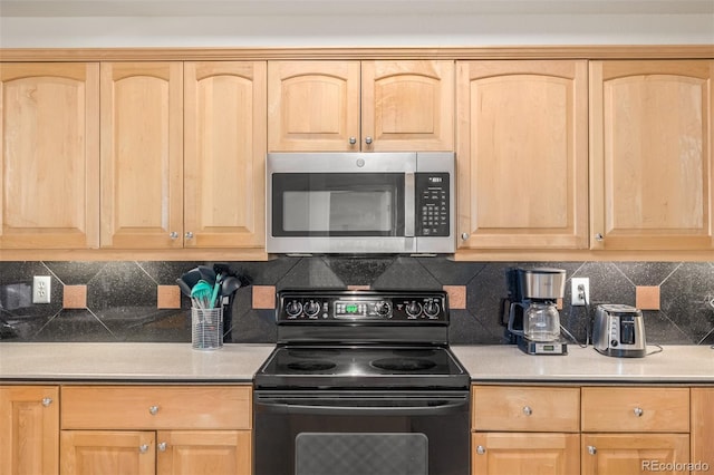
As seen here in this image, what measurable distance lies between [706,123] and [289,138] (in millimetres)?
1688

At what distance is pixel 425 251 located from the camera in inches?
77.4

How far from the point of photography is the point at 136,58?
79.4 inches

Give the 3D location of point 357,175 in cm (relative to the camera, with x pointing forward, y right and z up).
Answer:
(197, 0, 25)

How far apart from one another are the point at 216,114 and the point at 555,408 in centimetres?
171

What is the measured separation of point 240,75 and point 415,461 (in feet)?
5.34

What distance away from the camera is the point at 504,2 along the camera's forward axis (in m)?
2.04

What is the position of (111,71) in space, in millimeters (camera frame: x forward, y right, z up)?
(2025, -1018, 686)

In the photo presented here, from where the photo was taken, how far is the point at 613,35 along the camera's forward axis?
211cm

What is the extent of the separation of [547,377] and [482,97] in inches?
43.8

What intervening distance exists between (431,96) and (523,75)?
1.27 feet

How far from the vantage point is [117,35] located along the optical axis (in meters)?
2.14

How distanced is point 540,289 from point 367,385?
2.76 ft

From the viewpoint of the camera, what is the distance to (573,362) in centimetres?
190

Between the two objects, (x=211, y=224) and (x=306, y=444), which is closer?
(x=306, y=444)

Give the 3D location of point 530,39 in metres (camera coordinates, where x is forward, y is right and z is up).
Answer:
(2.14, 0.76, 0.87)

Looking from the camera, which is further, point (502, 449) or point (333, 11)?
point (333, 11)

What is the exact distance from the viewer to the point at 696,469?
1705 mm

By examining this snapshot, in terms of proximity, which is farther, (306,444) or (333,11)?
(333,11)

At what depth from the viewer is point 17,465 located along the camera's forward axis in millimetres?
1746

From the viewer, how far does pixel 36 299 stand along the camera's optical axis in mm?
2338
